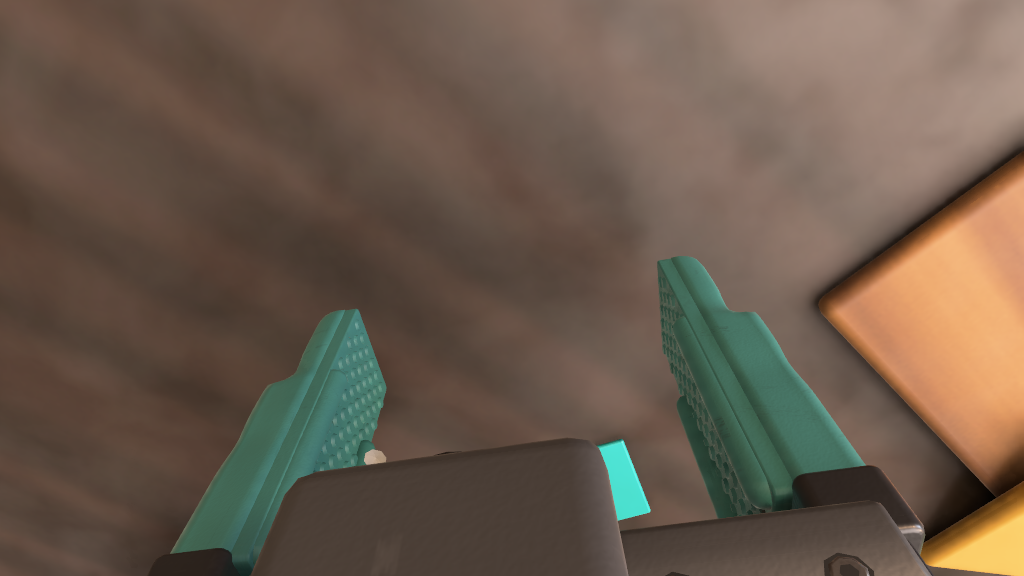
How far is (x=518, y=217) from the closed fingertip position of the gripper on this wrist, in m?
0.035

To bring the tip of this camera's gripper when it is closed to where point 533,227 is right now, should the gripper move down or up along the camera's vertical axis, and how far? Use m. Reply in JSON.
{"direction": "up", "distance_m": 0.029}

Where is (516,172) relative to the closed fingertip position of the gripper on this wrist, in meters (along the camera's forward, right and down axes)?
(0.008, 0.001, -0.044)

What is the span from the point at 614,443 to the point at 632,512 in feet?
0.127

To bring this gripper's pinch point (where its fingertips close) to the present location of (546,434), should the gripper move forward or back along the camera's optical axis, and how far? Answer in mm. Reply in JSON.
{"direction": "forward", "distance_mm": 57}

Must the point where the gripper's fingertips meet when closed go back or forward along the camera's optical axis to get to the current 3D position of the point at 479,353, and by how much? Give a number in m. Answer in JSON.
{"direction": "forward", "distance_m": 0.039}

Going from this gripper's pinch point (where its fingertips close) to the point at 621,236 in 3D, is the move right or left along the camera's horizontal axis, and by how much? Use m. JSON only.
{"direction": "right", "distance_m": 0.033}

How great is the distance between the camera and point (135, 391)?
204 mm

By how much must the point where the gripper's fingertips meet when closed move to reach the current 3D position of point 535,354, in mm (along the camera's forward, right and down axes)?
(39, 8, 12)

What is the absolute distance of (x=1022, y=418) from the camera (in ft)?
0.656

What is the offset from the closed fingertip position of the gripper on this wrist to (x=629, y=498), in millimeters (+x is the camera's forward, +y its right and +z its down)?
(71, 46, 73)

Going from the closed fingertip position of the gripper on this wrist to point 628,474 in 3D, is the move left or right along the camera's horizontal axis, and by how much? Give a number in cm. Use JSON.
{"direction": "right", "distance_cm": 4.4}

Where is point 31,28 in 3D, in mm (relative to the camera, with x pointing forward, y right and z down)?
(147, -122, -66)

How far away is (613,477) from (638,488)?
0.039ft

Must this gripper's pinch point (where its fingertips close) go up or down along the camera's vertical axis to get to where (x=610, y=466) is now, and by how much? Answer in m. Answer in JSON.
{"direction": "down", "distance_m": 0.057}

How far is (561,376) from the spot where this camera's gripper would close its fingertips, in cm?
5.1

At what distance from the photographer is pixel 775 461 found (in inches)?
3.43

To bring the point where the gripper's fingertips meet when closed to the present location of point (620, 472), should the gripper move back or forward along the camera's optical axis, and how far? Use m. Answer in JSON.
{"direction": "forward", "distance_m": 0.064}

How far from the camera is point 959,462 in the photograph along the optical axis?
8.77 inches
